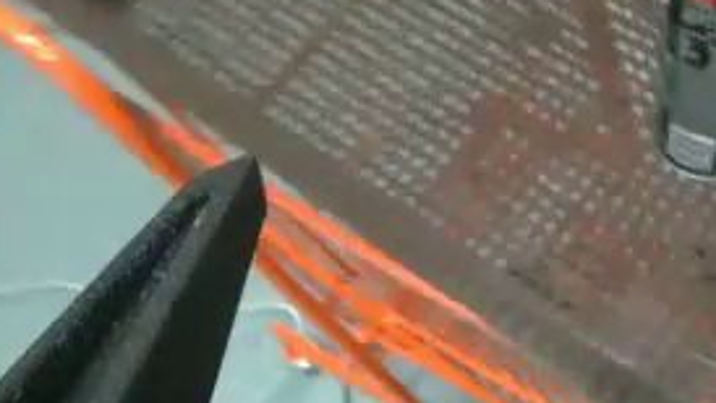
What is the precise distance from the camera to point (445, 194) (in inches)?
19.94

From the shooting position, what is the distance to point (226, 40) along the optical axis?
1.926ft

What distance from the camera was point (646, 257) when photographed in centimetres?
45.6

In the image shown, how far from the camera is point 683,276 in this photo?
17.51 inches

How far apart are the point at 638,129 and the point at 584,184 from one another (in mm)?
47

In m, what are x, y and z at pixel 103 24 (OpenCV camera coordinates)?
(-0.147, -0.105, 0.564)

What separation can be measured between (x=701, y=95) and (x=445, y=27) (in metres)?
0.197

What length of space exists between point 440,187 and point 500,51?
97mm

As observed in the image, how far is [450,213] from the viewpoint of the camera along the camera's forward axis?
0.501 meters

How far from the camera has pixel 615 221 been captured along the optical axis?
0.471 meters

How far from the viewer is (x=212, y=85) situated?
56.3 cm

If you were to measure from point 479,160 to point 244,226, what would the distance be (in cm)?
39.6

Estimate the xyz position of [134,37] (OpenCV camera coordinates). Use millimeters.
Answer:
(-133, -101, 579)

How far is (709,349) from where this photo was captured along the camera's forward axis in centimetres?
42.3

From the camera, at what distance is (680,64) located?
384 mm

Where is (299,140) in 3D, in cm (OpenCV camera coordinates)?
(-3.2, -3.6, 53.3)
